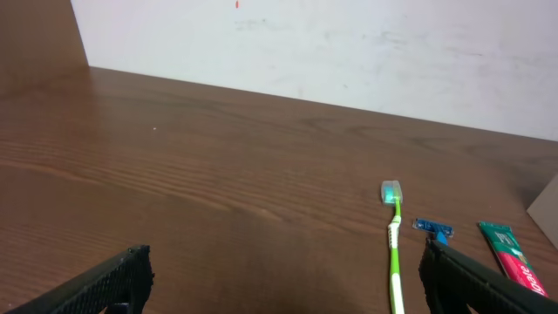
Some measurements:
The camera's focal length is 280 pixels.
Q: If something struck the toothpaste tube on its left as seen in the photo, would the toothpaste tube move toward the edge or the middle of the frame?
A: the edge
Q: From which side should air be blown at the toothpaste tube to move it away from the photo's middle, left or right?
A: left
